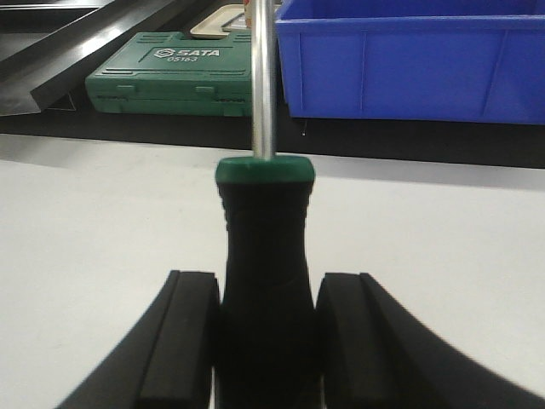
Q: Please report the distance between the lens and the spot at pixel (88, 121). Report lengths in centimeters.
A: 84.7 cm
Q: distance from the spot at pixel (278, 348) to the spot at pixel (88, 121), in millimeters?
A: 850 mm
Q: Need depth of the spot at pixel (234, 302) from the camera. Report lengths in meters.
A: 0.101 m
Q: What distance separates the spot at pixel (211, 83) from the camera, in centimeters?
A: 75.0 cm
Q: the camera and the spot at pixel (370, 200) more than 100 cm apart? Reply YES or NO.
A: NO
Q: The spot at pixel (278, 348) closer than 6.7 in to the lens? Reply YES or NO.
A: YES
